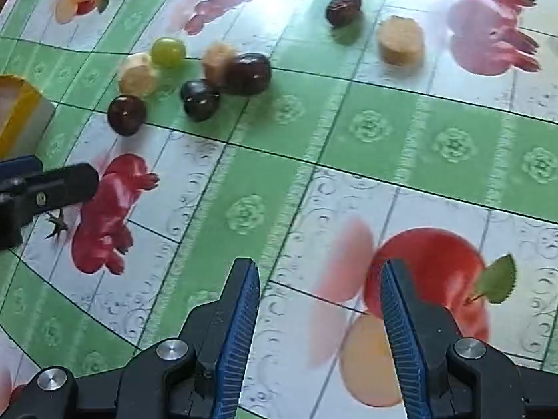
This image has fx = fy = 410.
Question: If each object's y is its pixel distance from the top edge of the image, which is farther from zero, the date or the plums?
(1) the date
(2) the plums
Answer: (2)

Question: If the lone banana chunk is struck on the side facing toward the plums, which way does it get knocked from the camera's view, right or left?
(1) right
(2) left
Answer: (1)

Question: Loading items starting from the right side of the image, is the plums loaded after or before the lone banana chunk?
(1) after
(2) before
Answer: (1)

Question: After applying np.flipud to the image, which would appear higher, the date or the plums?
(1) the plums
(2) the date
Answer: (1)

